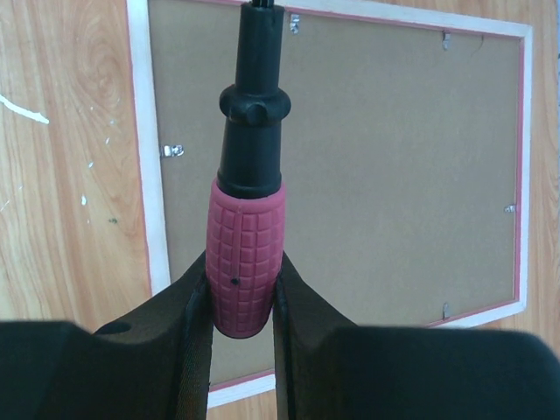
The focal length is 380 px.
**Question:** Depth reading at the screwdriver near (246, 254) (inches)?
**Answer:** Looking through the camera, the screwdriver near (246, 254) is about 3.9 in away.

**Question:** Depth reading at the spot at (308, 171) (inches)?
**Answer:** Looking through the camera, the spot at (308, 171) is about 13.0 in away.

**Question:** Depth reading at the spot at (58, 87) (inches)?
**Answer:** Looking through the camera, the spot at (58, 87) is about 9.9 in away.

**Question:** Depth reading at the spot at (444, 234) (inches)?
**Answer:** Looking through the camera, the spot at (444, 234) is about 16.1 in away.

**Question:** Depth reading at the spot at (245, 133) (inches)?
**Answer:** Looking through the camera, the spot at (245, 133) is about 3.3 in away.

